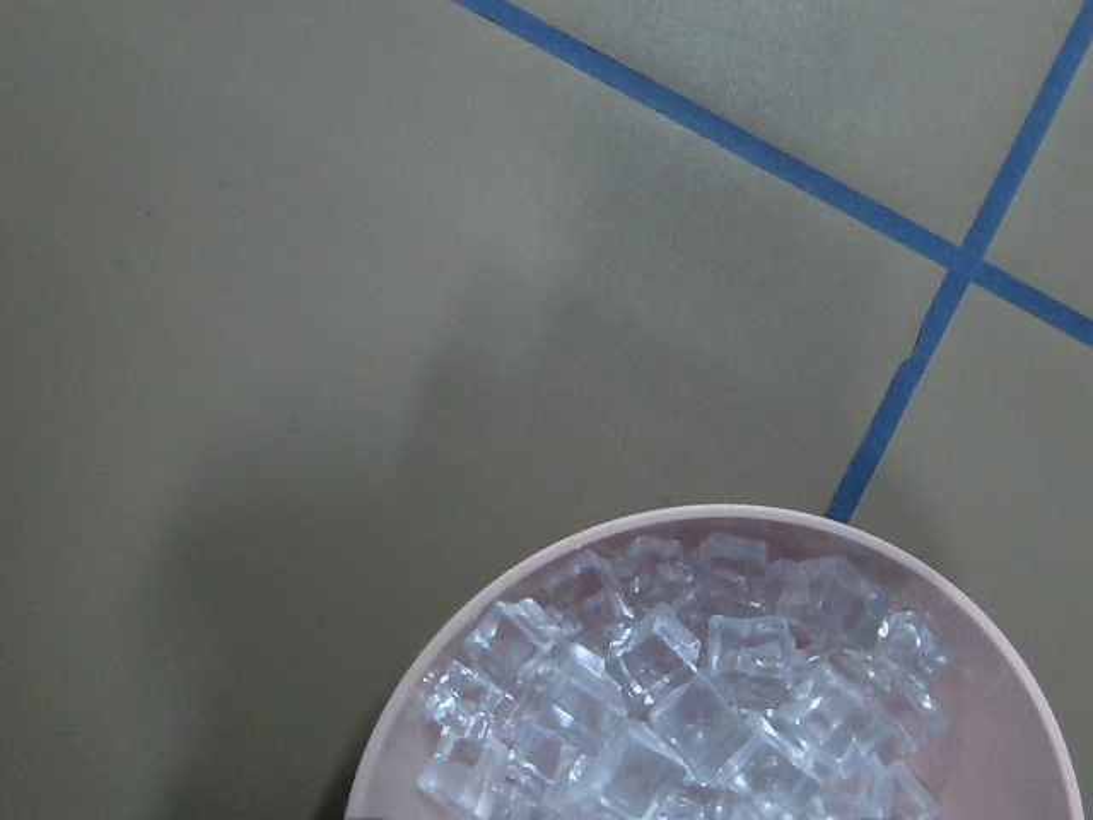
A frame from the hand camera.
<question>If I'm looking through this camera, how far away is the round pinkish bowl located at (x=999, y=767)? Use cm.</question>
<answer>Maybe 24.0 cm.</answer>
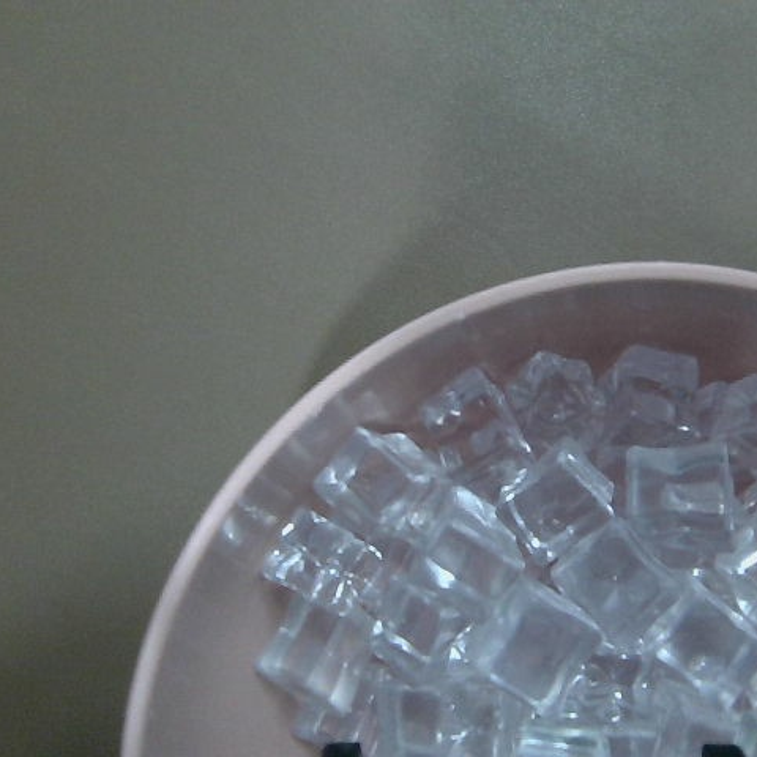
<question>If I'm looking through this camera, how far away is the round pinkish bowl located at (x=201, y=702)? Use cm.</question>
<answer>Maybe 16.1 cm.</answer>
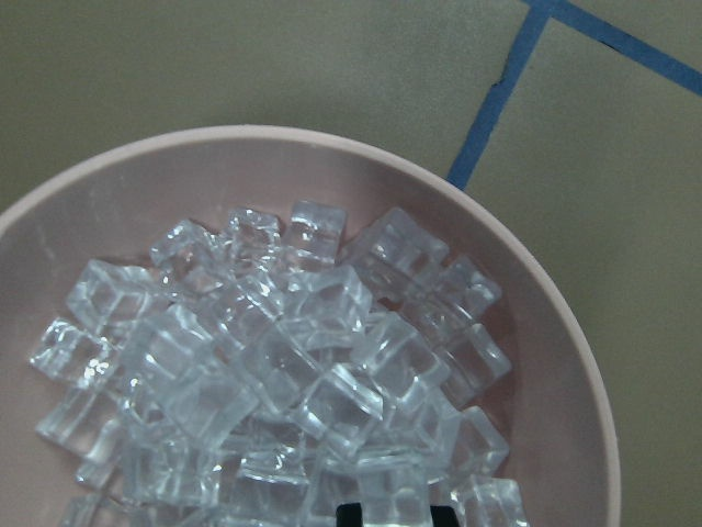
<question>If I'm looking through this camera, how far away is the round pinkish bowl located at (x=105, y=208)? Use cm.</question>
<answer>Maybe 15.5 cm.</answer>
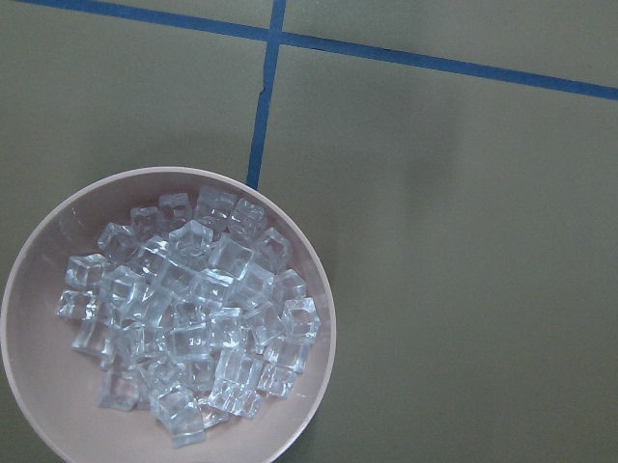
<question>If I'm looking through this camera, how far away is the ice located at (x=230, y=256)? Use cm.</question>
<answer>Maybe 31.1 cm.</answer>
